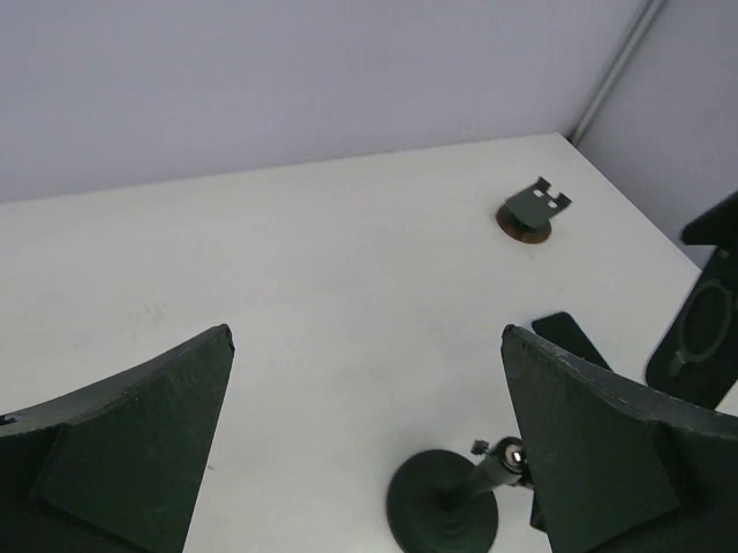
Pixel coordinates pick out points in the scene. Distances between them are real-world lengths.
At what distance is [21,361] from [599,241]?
808 mm

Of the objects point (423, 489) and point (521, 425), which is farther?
point (423, 489)

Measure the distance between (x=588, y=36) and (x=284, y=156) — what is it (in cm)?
56.5

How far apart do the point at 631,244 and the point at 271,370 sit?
62.6cm

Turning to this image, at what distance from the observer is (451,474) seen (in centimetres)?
45.9

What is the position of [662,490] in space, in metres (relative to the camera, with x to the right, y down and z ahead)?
(0.044, 0.031, 0.067)

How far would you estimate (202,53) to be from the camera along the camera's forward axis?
54.8 cm

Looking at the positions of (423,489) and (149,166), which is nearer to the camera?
(423,489)

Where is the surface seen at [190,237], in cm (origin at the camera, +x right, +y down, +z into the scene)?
(-24.2, -6.2, 60.5)

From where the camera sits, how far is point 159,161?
2.093 ft

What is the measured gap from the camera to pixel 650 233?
0.787 m

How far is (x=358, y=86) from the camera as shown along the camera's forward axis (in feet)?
2.206

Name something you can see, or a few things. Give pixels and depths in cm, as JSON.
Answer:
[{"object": "stand", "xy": [450, 501], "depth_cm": 44.0}, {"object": "small brown-based holder", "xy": [533, 211], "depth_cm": 70.8}]

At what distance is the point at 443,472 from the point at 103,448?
43.1 centimetres

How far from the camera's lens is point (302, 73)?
62.1 centimetres

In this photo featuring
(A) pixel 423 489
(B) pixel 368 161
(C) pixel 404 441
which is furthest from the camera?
(B) pixel 368 161

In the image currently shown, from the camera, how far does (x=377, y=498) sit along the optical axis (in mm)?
443

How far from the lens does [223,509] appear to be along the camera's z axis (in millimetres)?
414
